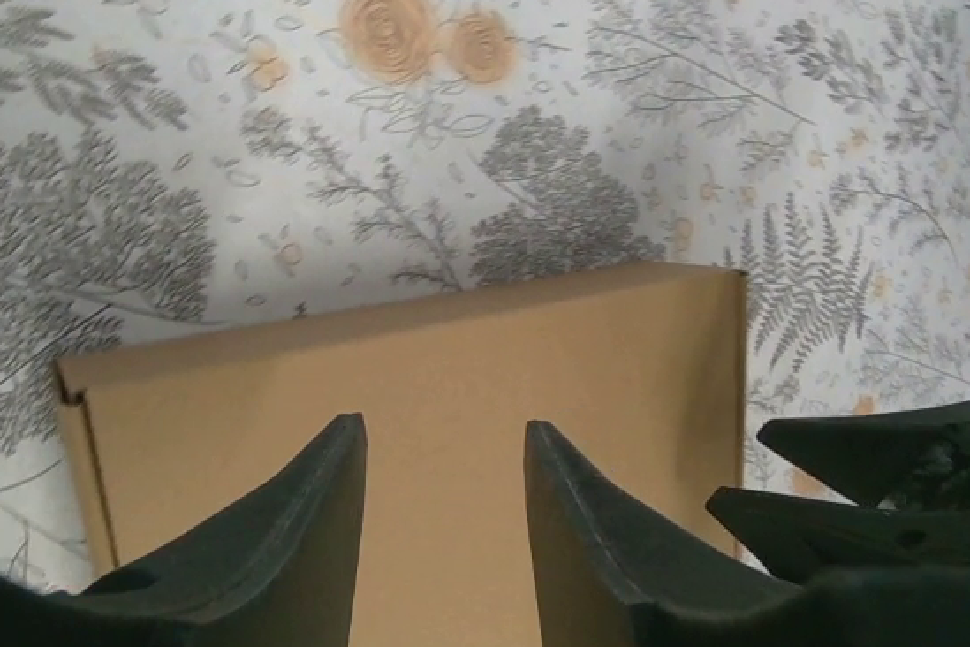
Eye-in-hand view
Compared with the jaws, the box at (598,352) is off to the right.
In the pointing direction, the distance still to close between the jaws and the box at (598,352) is 0.095 m.
